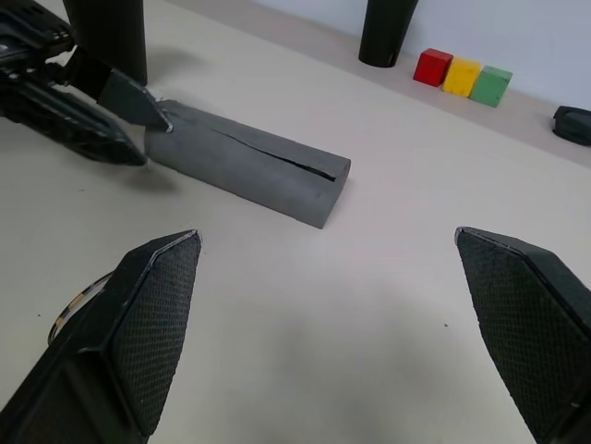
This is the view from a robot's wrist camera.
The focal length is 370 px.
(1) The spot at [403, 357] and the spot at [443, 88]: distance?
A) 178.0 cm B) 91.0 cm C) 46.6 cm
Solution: C
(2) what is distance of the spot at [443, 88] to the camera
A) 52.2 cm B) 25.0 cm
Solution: A
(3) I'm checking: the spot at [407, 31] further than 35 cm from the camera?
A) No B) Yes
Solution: B
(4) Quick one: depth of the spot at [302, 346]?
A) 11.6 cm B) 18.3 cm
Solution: B
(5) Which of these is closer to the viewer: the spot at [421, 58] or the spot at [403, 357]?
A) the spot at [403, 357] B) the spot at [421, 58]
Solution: A
